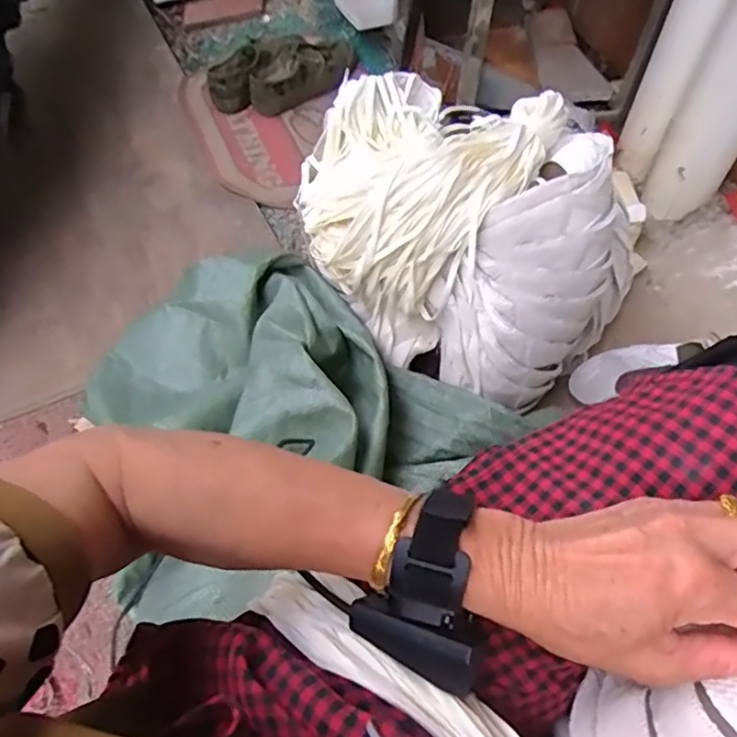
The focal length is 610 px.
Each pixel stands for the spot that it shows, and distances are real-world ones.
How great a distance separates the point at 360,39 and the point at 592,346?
3.096 feet

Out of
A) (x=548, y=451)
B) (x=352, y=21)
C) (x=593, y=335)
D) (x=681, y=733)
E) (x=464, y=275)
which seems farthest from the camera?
(x=352, y=21)

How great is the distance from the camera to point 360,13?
1.368 m

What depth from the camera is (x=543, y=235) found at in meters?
0.689

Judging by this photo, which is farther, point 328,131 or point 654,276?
point 654,276

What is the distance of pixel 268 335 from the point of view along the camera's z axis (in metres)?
0.776

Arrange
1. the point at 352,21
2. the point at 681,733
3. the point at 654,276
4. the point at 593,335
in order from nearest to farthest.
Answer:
the point at 681,733 → the point at 593,335 → the point at 654,276 → the point at 352,21

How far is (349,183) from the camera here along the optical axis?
0.740 meters

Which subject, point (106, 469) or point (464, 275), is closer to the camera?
point (106, 469)

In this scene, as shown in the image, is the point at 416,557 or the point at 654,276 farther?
the point at 654,276

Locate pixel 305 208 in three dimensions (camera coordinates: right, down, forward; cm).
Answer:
(-7.5, -19.3, 76.1)

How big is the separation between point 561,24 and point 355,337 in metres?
0.958

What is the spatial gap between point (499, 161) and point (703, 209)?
45.9cm

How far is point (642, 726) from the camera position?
0.296 metres

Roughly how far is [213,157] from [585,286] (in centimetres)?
77.3

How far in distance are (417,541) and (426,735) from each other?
0.095m

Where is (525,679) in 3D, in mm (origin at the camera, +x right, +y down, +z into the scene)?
(88, 173, 329)

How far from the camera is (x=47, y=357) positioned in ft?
3.330

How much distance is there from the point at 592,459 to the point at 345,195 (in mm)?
492

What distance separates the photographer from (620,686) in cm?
31.7

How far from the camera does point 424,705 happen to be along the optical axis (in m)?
0.299

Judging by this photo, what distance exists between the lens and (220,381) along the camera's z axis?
2.853 feet

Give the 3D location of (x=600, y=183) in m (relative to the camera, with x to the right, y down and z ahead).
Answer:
(0.262, -0.208, 0.683)
